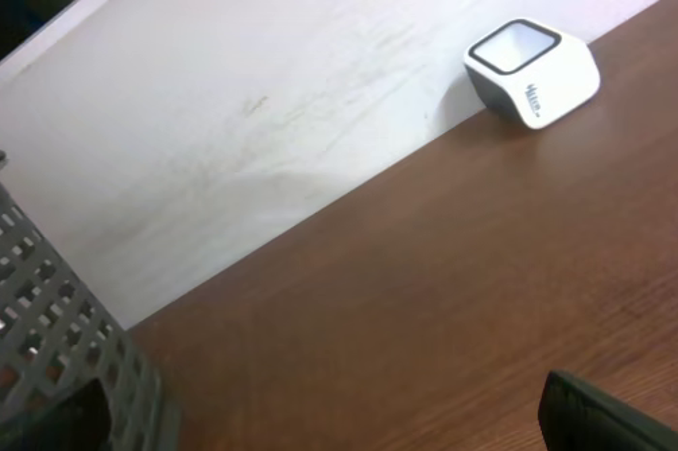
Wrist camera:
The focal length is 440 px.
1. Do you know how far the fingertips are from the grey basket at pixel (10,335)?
About 11 in straight-line.
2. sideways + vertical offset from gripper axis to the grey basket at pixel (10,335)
It's 8 in left and 4 in down in the gripper's frame.
